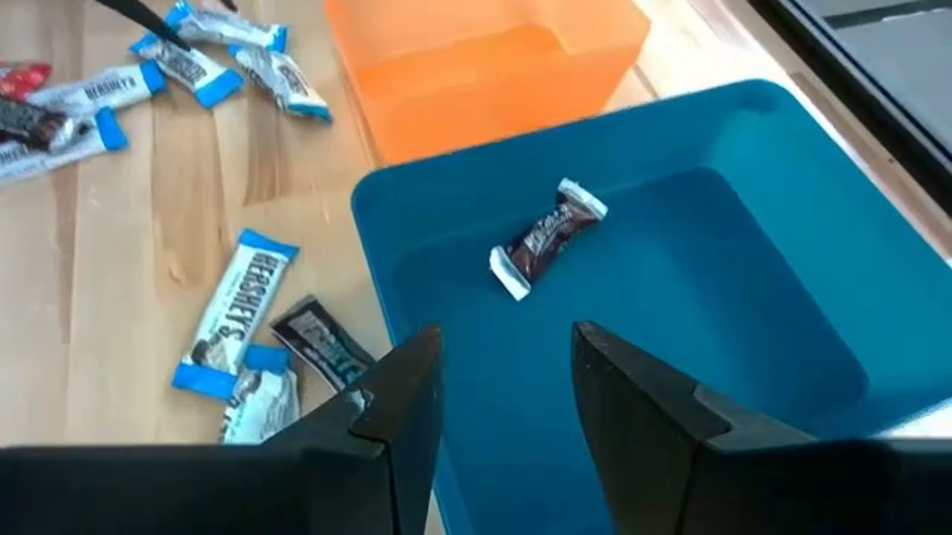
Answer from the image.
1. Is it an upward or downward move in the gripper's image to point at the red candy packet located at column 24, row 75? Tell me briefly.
The answer is up.
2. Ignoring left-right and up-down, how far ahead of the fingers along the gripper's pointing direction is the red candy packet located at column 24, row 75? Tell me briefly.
Looks like 27.2 cm.
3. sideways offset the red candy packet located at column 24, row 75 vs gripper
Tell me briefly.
Should be 33.1 cm to the left.
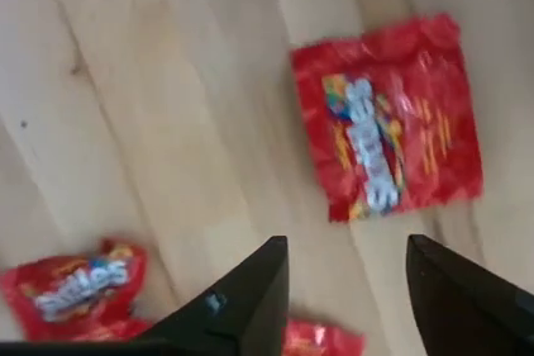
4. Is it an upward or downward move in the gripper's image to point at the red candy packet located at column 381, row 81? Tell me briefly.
The answer is up.
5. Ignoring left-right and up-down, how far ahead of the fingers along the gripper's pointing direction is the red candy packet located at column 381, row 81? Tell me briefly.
Looks like 8.6 cm.
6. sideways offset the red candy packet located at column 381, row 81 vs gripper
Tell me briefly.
Should be 1.6 cm to the right.
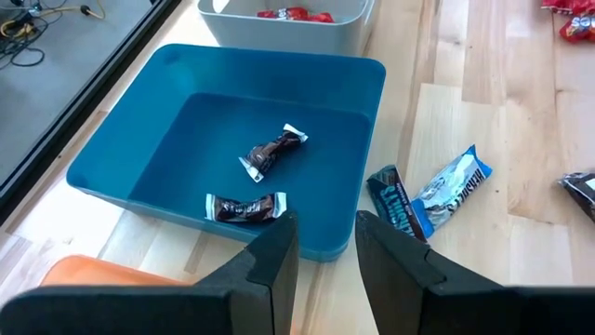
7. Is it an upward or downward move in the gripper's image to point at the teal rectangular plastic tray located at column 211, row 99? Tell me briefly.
The answer is up.
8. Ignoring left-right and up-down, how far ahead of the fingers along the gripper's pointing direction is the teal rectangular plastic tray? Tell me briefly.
Looks like 28.8 cm.
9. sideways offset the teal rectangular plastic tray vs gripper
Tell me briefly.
Should be 12.2 cm to the left.
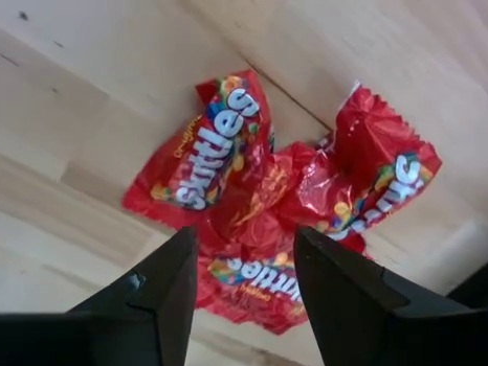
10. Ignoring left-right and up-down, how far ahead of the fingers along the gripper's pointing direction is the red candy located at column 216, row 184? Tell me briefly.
Looks like 3.4 cm.
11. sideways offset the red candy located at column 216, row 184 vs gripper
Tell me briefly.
Should be 1.3 cm to the left.
